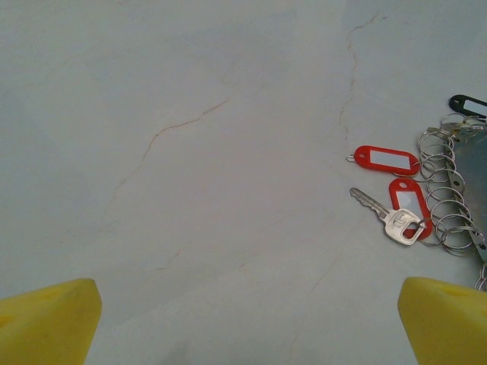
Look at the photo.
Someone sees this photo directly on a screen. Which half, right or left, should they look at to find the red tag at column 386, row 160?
right

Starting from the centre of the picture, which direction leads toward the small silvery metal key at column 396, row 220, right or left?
right

